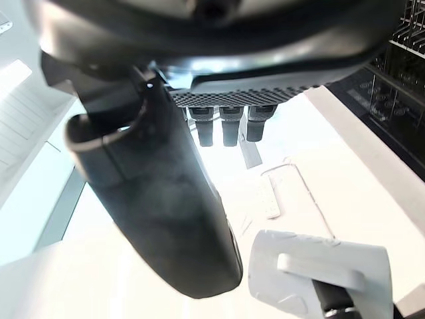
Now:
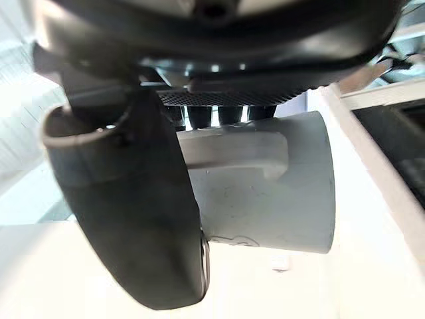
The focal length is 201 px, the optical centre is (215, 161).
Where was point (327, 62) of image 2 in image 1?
on the gripper
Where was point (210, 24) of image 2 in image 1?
on the gripper
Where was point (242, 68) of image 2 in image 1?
on the gripper
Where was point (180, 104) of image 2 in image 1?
on the gripper
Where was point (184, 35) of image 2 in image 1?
on the gripper
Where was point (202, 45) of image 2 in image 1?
on the gripper
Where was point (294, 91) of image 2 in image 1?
on the gripper
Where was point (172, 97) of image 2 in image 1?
on the gripper
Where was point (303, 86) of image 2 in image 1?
on the gripper
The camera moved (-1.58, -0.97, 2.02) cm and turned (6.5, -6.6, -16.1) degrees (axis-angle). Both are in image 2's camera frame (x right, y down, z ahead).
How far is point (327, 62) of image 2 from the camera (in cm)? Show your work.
Same point in image 1: it moves with the camera, so can't triangulate
Estimated depth ≈ 5.3 cm
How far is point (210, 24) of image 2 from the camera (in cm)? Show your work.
Same point in image 1: it moves with the camera, so can't triangulate
Estimated depth ≈ 4.5 cm
